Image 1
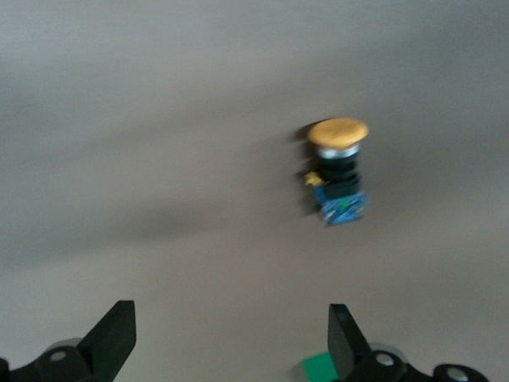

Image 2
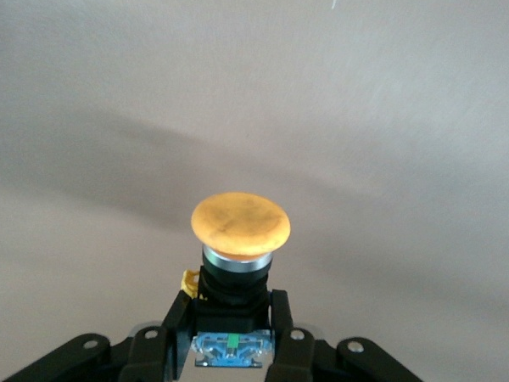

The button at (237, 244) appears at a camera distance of twelve centimetres.
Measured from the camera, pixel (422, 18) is twenty-three centimetres away.
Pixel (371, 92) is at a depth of twenty-five centimetres.
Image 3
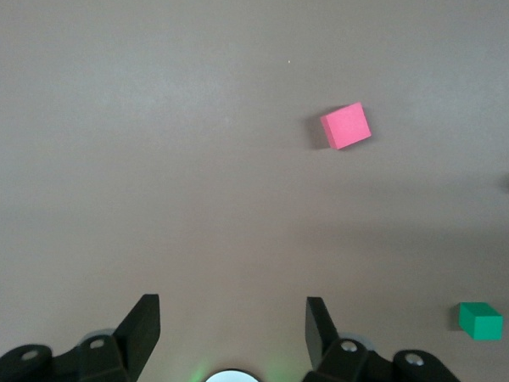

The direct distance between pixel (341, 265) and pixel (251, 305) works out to twenty centimetres.
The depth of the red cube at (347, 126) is fifty-four centimetres.
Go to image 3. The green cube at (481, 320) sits sixty centimetres from the camera.
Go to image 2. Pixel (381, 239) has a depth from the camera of thirty centimetres.
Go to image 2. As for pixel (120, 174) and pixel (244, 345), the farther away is pixel (120, 174).
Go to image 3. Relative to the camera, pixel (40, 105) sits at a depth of sixty-two centimetres.
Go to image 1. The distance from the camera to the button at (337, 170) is twenty-five centimetres.
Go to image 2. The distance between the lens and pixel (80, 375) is ten centimetres.
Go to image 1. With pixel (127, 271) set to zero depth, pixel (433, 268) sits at seven centimetres.
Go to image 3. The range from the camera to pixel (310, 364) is sixty-nine centimetres.
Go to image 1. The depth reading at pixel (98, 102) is twenty-two centimetres.
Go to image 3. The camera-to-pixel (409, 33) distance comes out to fifty-seven centimetres.
